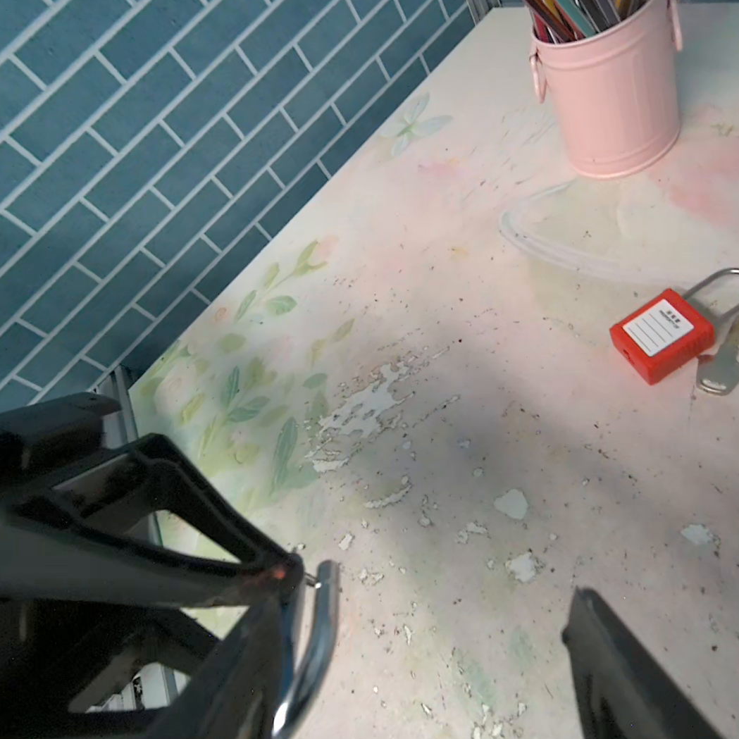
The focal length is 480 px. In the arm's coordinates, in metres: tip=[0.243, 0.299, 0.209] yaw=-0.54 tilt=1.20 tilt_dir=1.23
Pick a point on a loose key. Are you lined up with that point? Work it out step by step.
Loose key: at (724, 362)
Going straight down, the gripper lands at: (601, 700)
Error right in the picture ≈ 0.111 m
Error up in the picture ≈ 0.149 m
Picture right, in the arm's axes = (cos(yaw), sin(yaw)) = (cos(-0.54), sin(-0.54)) = (0.858, -0.514)
Picture up, in the arm's axes = (-sin(yaw), cos(yaw)) = (0.514, 0.858)
Move = error right × picture right + error up × picture up = 0.111 × (0.858, -0.514) + 0.149 × (0.514, 0.858) = (0.172, 0.071) m
New position = tip + move = (0.243, 0.299) + (0.172, 0.071) = (0.415, 0.370) m
Length of the move = √(0.172² + 0.071²) = 0.186 m
Lined up (within 0.02 m)? 0.186 ≥ 0.02, so no
